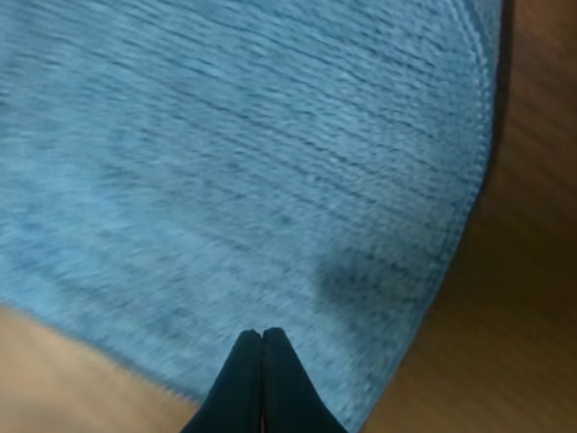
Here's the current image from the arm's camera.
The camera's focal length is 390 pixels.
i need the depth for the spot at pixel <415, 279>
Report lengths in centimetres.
~12.2 cm
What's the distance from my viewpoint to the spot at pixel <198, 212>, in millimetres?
~125 mm
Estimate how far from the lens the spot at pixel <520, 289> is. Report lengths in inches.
~4.7 in
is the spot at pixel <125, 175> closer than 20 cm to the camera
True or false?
True
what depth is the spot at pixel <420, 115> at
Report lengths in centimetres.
~11.4 cm
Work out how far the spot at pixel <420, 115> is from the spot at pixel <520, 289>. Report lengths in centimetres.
~5.9 cm
